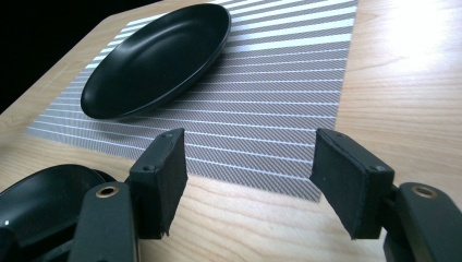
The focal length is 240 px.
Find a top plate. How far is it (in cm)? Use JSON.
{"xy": [155, 64], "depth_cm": 32.3}
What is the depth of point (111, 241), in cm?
5.1
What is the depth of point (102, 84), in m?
0.319
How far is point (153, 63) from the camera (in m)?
0.327
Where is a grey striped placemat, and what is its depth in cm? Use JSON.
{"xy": [251, 114], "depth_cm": 20.4}
